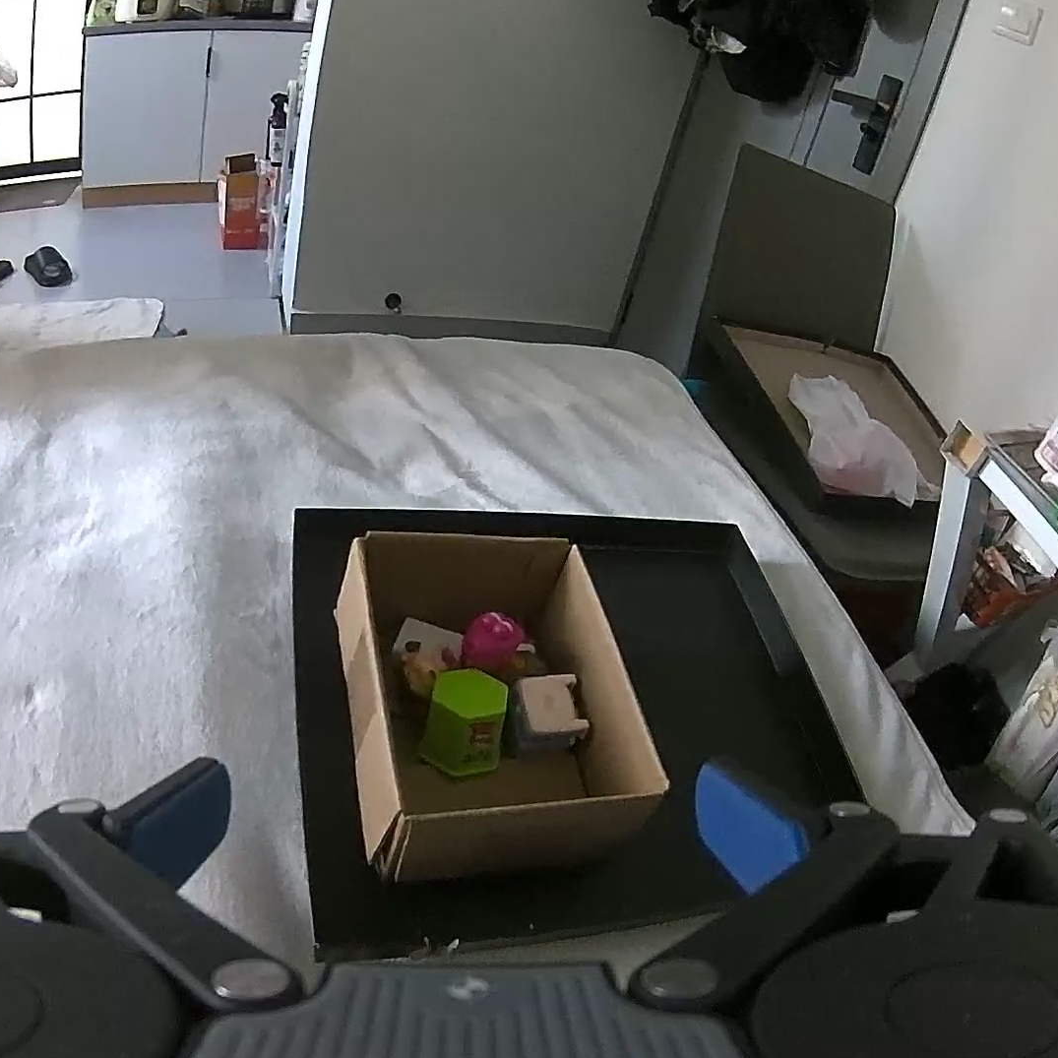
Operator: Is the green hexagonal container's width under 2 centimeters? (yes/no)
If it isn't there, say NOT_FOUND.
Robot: no
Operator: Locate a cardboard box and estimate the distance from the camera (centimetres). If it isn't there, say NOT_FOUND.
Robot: x=509, y=821, 35.7 centimeters
